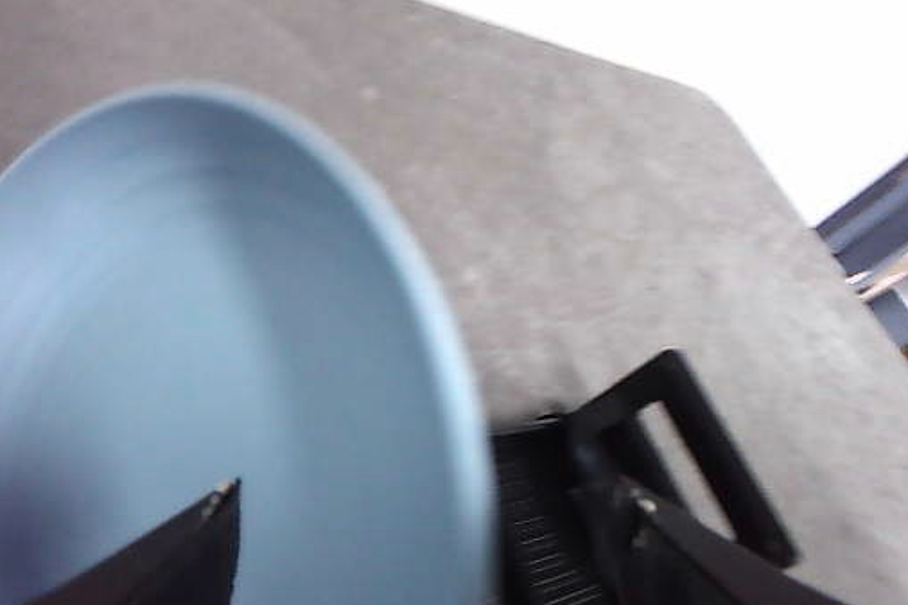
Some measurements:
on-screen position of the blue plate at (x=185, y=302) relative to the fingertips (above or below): above
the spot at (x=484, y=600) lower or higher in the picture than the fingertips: lower
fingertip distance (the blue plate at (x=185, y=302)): 10.4 centimeters
